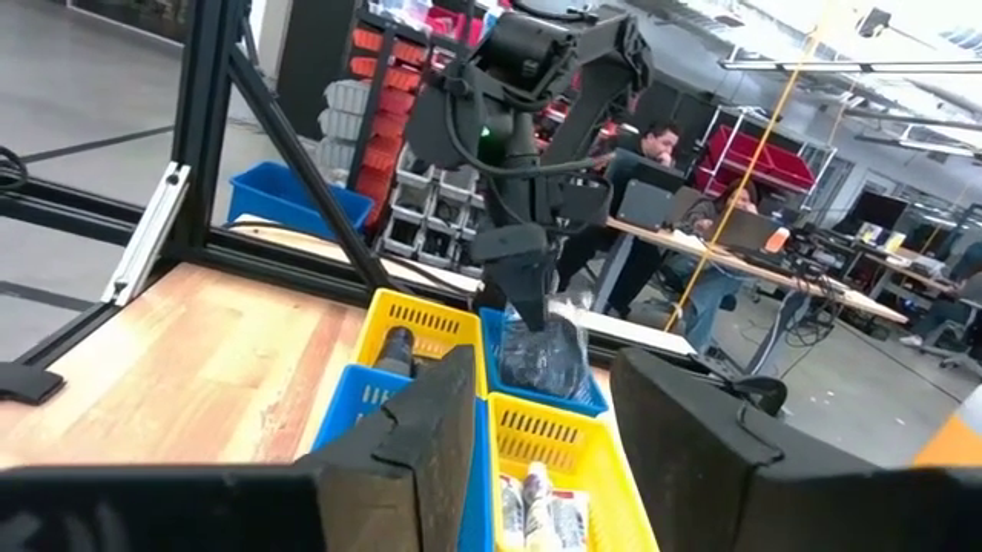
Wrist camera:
Tool tip moves 0.2m along its heading. Still short of the yellow tray at (445, 328) afterwards? (yes/no)
Answer: Yes
How far left/right must the TCP travel to sit in line with the yellow tray at (445, 328) (m)? Round it.
Answer: Left 0.06m
